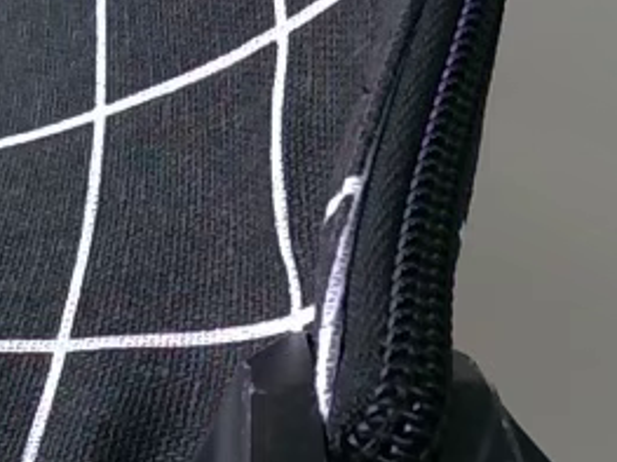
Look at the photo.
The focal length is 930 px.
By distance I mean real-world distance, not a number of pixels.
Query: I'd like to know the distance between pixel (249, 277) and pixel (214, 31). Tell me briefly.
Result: Around 4.5 centimetres.
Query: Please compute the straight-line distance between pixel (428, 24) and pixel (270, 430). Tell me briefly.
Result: About 4.4 centimetres apart.
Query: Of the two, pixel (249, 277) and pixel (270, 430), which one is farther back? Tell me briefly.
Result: Pixel (249, 277), by depth.
